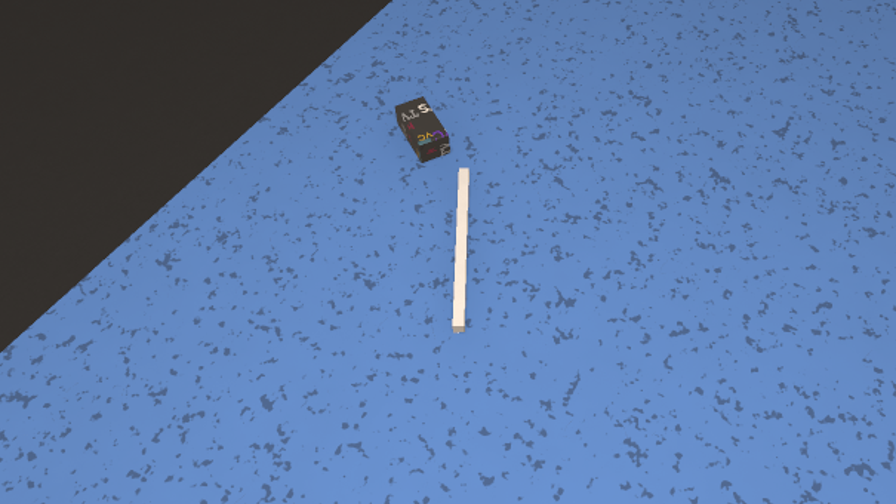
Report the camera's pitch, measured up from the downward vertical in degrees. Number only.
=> 37
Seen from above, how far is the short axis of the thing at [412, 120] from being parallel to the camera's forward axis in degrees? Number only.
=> 65
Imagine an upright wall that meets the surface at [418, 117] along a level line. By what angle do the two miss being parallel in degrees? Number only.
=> 90
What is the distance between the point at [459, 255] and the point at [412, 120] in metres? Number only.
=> 0.145
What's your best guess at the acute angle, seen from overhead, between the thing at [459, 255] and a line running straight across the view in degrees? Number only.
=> 88
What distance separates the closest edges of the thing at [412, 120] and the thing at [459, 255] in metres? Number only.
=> 0.027
